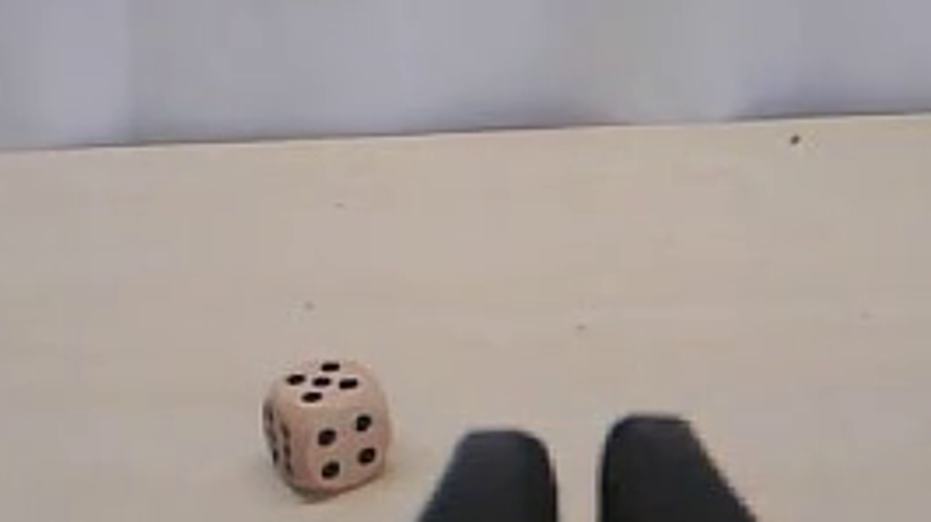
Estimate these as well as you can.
the die_width: 3.6 centimeters
estimated depth of the die: 48.8 centimeters
